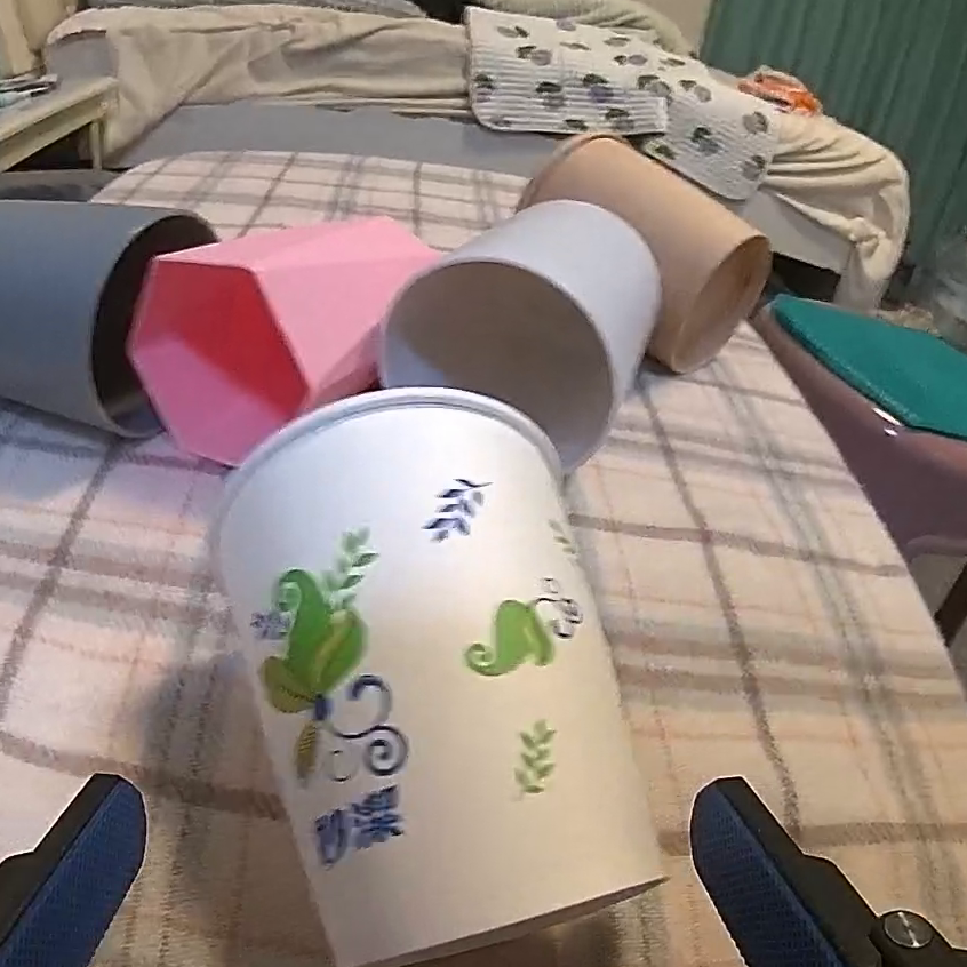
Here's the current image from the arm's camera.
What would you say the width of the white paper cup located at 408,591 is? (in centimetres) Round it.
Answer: About 5 cm
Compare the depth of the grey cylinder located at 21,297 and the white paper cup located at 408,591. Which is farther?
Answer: The grey cylinder
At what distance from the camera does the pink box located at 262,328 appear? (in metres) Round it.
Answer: About 0.17 m
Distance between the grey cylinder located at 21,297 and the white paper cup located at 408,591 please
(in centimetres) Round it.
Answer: About 15 cm
